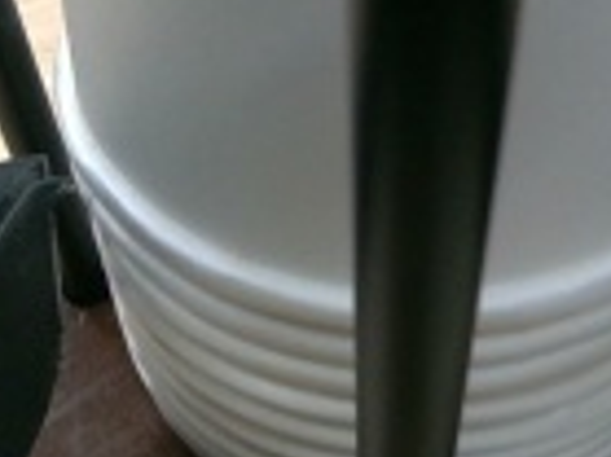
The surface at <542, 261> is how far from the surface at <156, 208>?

Roughly 3.0 centimeters.

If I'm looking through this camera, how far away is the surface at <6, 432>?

8.0 centimeters, roughly.

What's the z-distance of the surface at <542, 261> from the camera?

Approximately 7.5 centimeters.

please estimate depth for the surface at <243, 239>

It's about 6.9 centimeters away.

